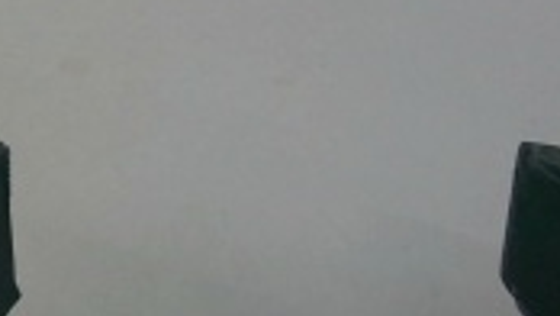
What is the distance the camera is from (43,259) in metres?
0.150

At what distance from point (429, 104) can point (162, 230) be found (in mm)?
73

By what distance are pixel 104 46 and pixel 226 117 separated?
1.85 inches

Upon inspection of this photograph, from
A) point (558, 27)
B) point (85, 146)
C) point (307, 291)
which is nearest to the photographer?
point (307, 291)

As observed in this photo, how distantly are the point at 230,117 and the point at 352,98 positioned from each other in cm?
3.1

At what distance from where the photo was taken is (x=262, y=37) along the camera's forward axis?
0.197 meters

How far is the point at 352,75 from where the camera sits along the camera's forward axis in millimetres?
186

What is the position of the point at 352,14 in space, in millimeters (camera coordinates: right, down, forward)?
(20, -41, 202)

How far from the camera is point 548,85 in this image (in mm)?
182

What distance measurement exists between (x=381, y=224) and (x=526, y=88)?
5.6 centimetres

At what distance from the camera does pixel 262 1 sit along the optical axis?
20.7 cm

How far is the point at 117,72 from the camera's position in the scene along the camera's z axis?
0.620 ft

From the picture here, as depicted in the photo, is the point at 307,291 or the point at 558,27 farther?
the point at 558,27

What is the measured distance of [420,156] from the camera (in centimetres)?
16.7

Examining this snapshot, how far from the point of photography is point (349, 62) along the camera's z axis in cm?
18.9

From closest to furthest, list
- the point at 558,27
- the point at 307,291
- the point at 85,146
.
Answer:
the point at 307,291 → the point at 85,146 → the point at 558,27

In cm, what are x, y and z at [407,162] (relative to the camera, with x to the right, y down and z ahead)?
(2.9, 0.1, 16.6)

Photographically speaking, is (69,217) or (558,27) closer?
(69,217)

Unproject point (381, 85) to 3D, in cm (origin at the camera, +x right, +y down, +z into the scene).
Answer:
(2.5, -1.9, 18.3)

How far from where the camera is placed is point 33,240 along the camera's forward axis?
0.502ft

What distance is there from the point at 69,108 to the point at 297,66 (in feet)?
0.203

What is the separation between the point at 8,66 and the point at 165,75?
1.85 inches
